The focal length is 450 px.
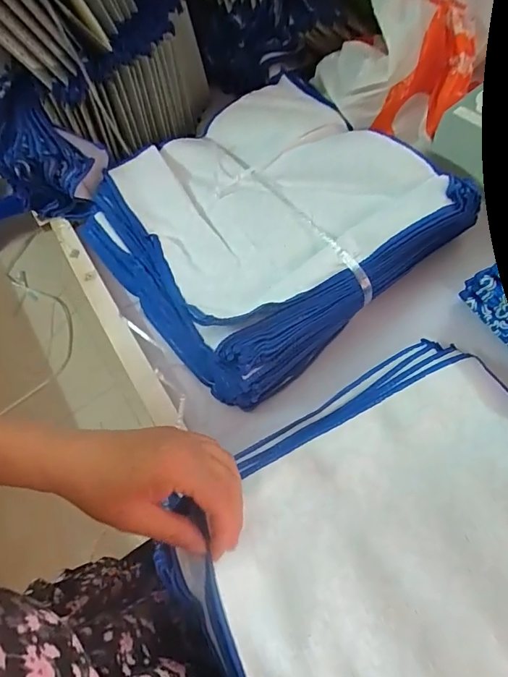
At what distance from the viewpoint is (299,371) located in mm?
428

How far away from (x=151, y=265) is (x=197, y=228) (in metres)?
0.062

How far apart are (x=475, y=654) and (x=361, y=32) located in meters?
0.605

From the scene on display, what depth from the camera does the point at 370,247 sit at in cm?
41.1

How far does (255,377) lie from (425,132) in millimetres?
344

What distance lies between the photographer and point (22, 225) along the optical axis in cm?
148.8

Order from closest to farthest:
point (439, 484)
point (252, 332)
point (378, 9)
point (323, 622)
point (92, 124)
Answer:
point (323, 622) → point (439, 484) → point (252, 332) → point (378, 9) → point (92, 124)

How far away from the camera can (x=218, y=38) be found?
0.572 meters

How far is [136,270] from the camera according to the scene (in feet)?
1.559

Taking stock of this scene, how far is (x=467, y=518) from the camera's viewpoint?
0.322 meters

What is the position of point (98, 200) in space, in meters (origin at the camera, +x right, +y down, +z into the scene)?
(-0.180, -0.159, 0.519)

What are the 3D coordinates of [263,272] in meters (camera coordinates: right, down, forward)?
(0.009, -0.063, 0.428)

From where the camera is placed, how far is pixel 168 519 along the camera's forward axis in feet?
0.975

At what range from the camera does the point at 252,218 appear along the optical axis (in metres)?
0.464

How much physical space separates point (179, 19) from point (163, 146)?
146 millimetres

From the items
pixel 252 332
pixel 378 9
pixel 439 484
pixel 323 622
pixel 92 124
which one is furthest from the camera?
pixel 92 124

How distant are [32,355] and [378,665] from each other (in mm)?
1384

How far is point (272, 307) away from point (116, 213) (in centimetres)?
23.2

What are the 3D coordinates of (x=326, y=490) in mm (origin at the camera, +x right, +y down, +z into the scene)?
(56, 118, 349)

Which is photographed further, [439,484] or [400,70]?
[400,70]

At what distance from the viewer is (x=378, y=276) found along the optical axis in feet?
1.356

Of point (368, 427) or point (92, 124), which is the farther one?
point (92, 124)

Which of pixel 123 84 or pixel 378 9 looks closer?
pixel 378 9
